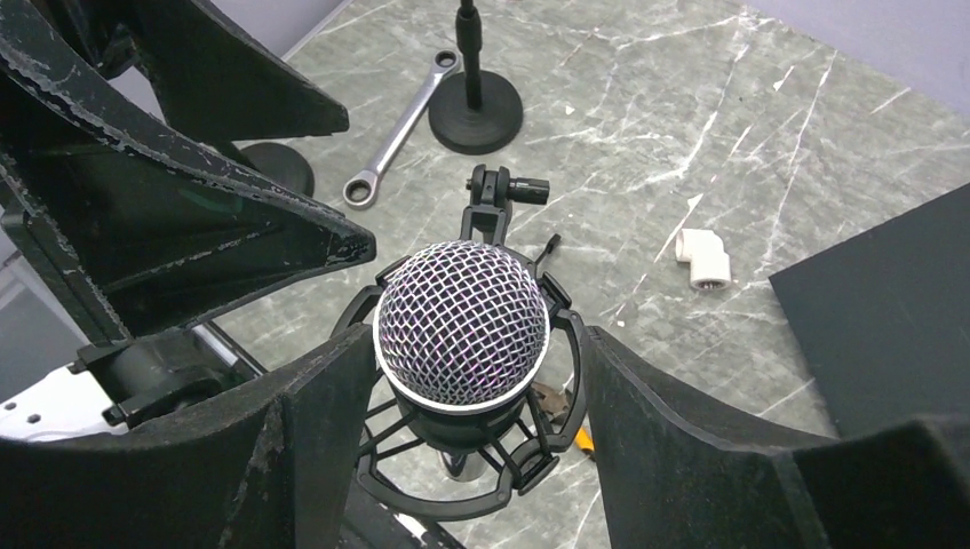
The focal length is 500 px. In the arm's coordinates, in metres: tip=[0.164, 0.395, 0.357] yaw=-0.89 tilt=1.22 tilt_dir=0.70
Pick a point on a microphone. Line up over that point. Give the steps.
Microphone: at (463, 326)
Spot straight below the gripper: (474, 334)
Gap right in the picture: about 0.000 m
Gap up in the picture: about -0.002 m
Picture right, in the arm's axes = (cos(yaw), sin(yaw)) = (cos(-0.89), sin(-0.89)) = (0.629, -0.777)
Picture up, in the arm's axes = (-sin(yaw), cos(yaw)) = (0.777, 0.629)
Move = gap right * picture right + gap up * picture up = 0.000 * (0.629, -0.777) + (-0.002) * (0.777, 0.629) = (-0.002, -0.001) m
New position = tip + move = (0.164, 0.395) + (-0.002, -0.001) = (0.162, 0.394) m
Length of the move = sqrt((-0.002)^2 + (-0.001)^2) = 0.002 m
Lined up already (within 0.02 m)? 0.002 < 0.02, so yes
